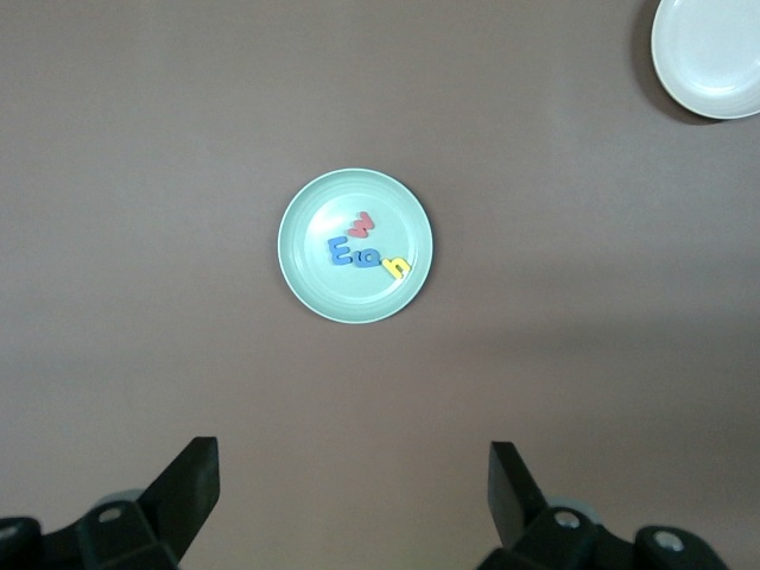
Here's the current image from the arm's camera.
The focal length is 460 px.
Please work out how wide the blue plate near x=354, y=242 is. [centimeters] Digits only.
19.8

What is the depth value of the blue plate near x=354, y=242? [centimeters] Digits only.
61.1

